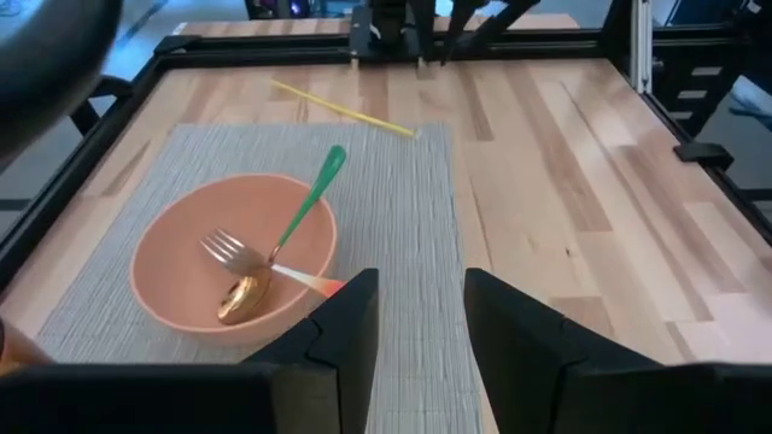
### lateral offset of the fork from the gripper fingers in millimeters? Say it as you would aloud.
One hundred forty millimetres to the left

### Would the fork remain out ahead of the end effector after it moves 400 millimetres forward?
No

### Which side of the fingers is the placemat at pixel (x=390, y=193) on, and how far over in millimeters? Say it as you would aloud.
Ten millimetres to the left

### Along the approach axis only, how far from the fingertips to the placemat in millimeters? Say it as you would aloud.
Three hundred seventeen millimetres

